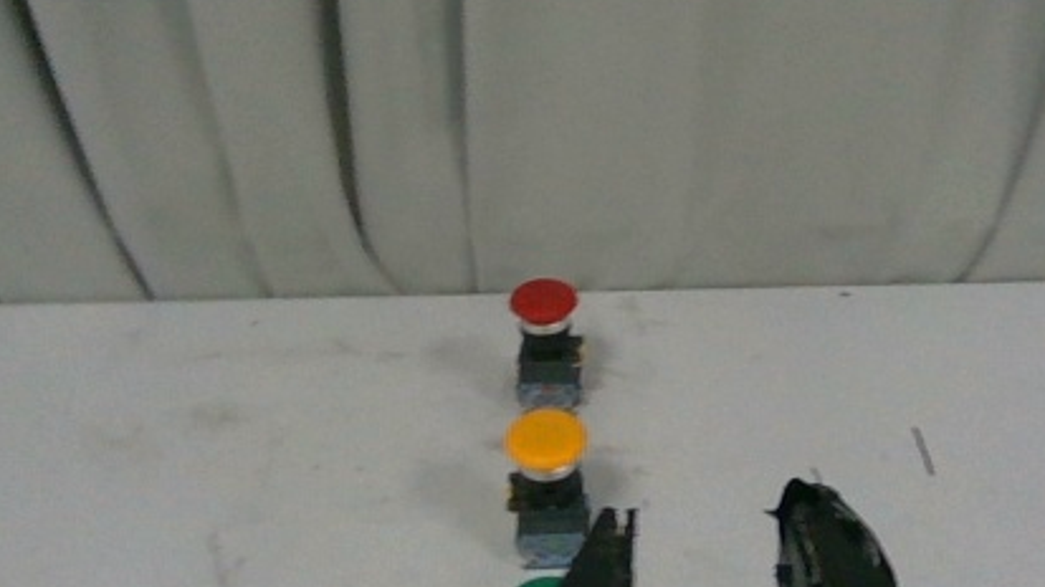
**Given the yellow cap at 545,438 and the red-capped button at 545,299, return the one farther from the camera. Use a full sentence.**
When the yellow cap at 545,438 and the red-capped button at 545,299 are compared by camera distance, the farther is the red-capped button.

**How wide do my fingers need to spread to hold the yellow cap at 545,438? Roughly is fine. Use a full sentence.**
In reality, the yellow cap at 545,438 is 4 centimetres wide.

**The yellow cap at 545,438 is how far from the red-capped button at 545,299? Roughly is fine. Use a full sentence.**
The actual distance between the red-capped button at 545,299 and the yellow cap at 545,438 is close to 11 centimetres.

